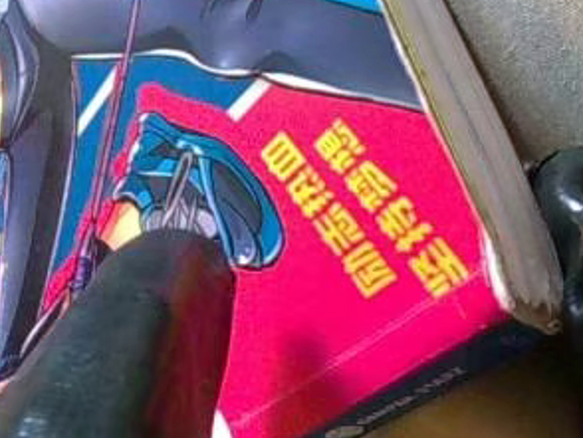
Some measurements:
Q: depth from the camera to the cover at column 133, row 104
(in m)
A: 0.148 m
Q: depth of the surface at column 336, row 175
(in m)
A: 0.104 m
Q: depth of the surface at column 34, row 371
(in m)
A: 0.066 m
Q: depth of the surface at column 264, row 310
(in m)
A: 0.112 m
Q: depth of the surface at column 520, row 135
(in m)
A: 0.105 m
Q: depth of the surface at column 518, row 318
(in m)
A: 0.081 m
